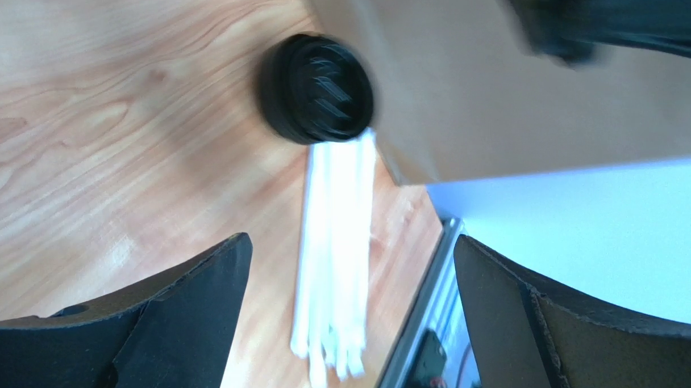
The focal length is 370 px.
Q: How far from pixel 200,321 is pixel 84,109 (cm)?
A: About 18.3 cm, straight-line.
Q: How much further from the camera does pixel 260,168 appear to be than pixel 616,32 (cm)?
A: Around 19.6 cm, I think.
Q: What depth would a depth sensor at the camera report for pixel 378,43 (cm)?
A: It's 37.1 cm away.
